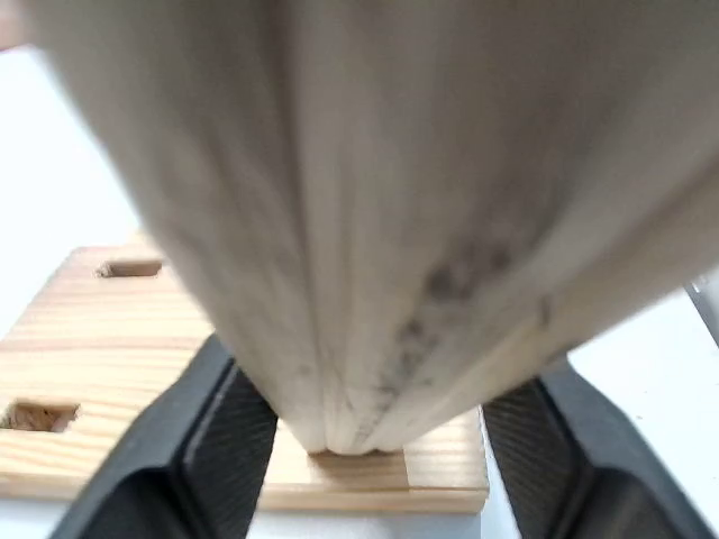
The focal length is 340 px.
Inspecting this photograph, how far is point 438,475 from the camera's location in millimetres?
121

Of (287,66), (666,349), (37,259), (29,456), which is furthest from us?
(37,259)

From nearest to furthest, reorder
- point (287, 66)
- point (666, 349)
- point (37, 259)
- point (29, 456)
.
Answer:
point (287, 66) → point (29, 456) → point (666, 349) → point (37, 259)

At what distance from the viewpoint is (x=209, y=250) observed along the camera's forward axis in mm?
41

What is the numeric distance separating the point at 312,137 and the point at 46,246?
1.098 feet

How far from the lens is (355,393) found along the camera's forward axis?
2.54 inches

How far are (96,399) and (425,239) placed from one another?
17.5 centimetres

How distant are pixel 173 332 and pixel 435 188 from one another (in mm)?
171

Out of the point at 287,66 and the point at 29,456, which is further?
the point at 29,456

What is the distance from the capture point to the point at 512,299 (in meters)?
0.042

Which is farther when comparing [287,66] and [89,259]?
[89,259]

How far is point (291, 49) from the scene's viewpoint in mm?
32

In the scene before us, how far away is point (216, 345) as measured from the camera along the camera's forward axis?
0.231 feet

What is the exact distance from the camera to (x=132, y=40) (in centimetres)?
3.2

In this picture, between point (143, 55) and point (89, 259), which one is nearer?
point (143, 55)

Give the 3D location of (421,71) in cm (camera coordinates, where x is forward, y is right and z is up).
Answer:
(3.1, 0.5, 2.0)

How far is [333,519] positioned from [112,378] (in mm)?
114

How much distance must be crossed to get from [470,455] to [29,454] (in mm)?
173

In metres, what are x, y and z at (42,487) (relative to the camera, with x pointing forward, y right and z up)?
(0.132, -0.130, -0.077)

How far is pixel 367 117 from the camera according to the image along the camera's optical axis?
0.107ft

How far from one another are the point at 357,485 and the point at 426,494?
2.4 centimetres

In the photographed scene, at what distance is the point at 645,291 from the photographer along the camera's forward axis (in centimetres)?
4.1

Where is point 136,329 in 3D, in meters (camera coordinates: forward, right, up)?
(0.170, -0.117, -0.019)
